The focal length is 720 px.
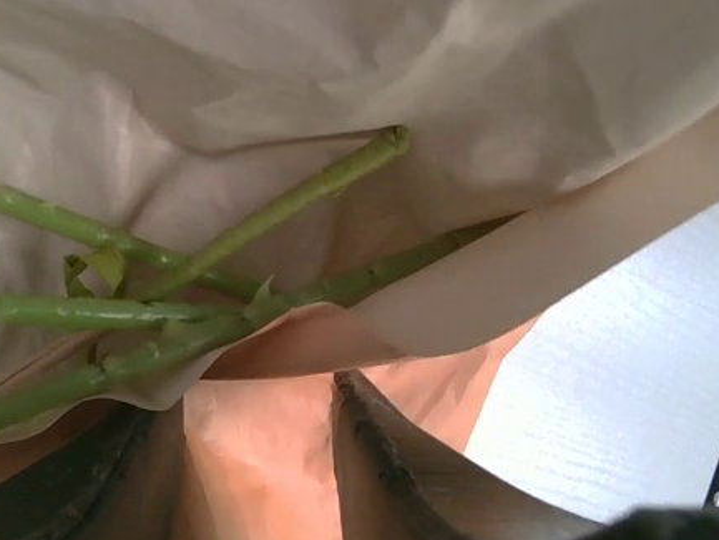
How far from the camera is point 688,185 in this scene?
15.2cm

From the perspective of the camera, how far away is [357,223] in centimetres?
16.7

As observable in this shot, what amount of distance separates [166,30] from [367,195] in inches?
2.25

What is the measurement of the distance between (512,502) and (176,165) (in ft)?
0.313

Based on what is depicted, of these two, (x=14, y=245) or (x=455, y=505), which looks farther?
(x=14, y=245)

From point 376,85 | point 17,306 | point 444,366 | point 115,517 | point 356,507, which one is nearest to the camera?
point 115,517

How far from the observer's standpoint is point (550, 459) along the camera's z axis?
22.9 centimetres

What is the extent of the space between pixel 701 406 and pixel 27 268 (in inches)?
9.50

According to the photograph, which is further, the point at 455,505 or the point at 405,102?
the point at 405,102

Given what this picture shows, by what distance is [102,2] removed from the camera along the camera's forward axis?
13.0 cm

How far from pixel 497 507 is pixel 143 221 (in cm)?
9.2

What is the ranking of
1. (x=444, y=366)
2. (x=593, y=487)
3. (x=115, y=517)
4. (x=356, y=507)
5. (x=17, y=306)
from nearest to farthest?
1. (x=115, y=517)
2. (x=356, y=507)
3. (x=17, y=306)
4. (x=444, y=366)
5. (x=593, y=487)

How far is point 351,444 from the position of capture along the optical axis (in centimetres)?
11.2

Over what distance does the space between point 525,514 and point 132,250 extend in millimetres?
92

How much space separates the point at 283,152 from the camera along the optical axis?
0.155 m

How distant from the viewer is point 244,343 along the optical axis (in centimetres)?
14.7

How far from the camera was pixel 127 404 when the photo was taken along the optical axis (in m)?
0.116

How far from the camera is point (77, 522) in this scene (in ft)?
0.222

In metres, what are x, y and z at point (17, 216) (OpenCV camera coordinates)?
(-0.064, -0.010, 0.125)

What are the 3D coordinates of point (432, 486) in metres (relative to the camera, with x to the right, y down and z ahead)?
(0.008, 0.025, 0.085)

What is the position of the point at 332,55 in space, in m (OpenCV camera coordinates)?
(-0.006, -0.046, 0.155)

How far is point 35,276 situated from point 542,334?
14.6 centimetres

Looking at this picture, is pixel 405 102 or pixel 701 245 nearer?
pixel 405 102
